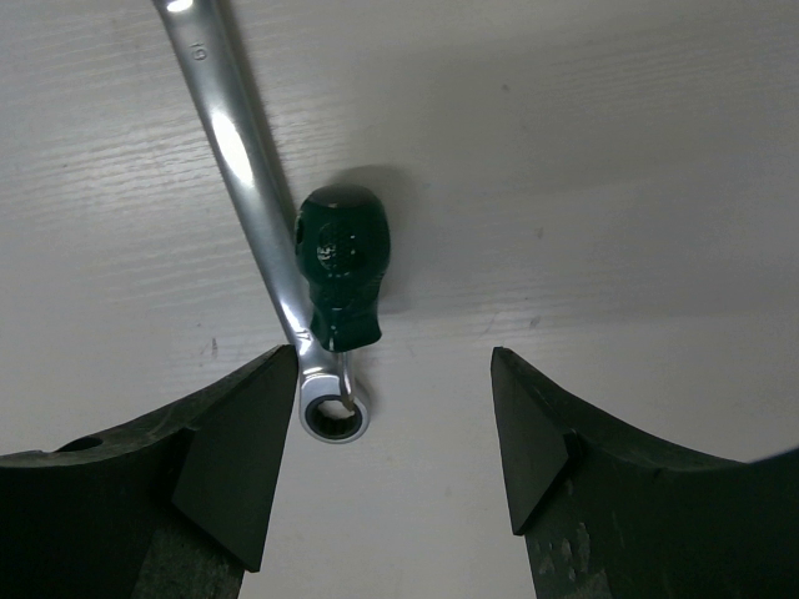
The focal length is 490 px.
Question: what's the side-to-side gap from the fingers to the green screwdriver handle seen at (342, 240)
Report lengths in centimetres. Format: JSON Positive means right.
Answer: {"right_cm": -1.6}

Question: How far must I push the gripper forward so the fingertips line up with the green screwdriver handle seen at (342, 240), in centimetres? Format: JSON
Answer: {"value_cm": 3.5}

